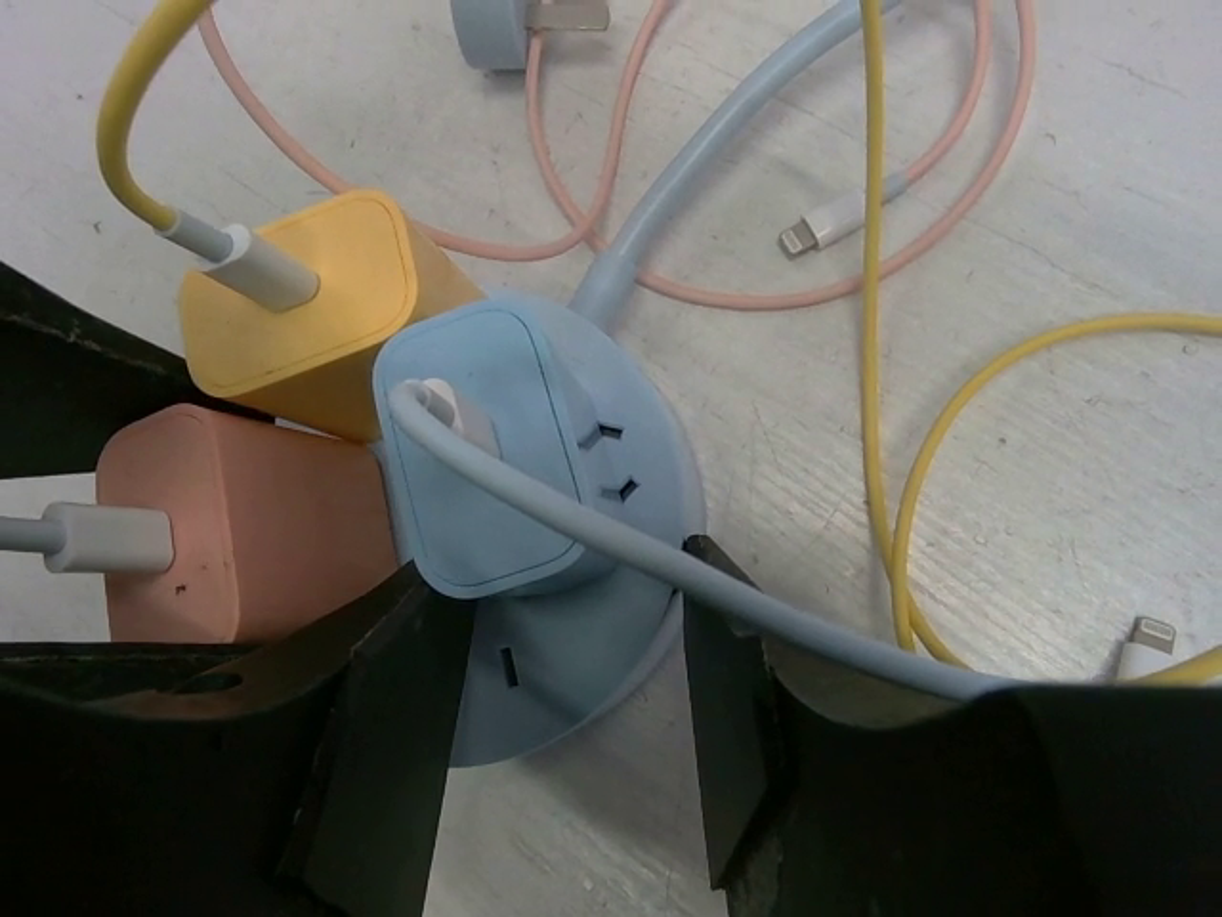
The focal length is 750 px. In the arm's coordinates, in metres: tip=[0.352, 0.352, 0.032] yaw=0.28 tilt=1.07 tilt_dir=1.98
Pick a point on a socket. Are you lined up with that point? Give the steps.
Socket: at (594, 660)
Spot straight below the gripper: (579, 553)
Gap right in the image: about 0.006 m
Gap up in the image: about -0.020 m
Image right, in the arm's axes = (cos(yaw), sin(yaw)) = (cos(0.28), sin(0.28)) = (0.961, 0.276)
Image up, in the arm's axes = (-sin(yaw), cos(yaw)) = (-0.276, 0.961)
Move = gap right * image right + gap up * image up = 0.006 * (0.961, 0.276) + (-0.020) * (-0.276, 0.961) = (0.011, -0.018) m
Goal = tip + move = (0.352, 0.352) + (0.011, -0.018) = (0.363, 0.334) m
Distance to move = sqrt(0.011^2 + (-0.018)^2) = 0.021 m
Lined up (within 0.02 m)? 0.021 >= 0.02, so no
